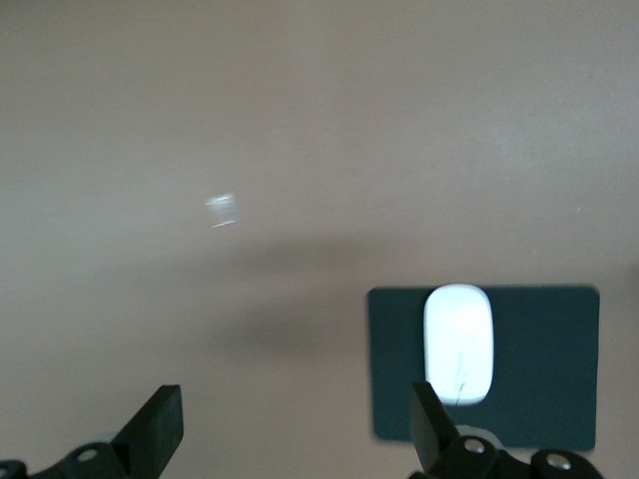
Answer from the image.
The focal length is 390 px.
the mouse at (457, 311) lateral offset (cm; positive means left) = -13.1
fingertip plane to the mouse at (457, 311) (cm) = 18.2
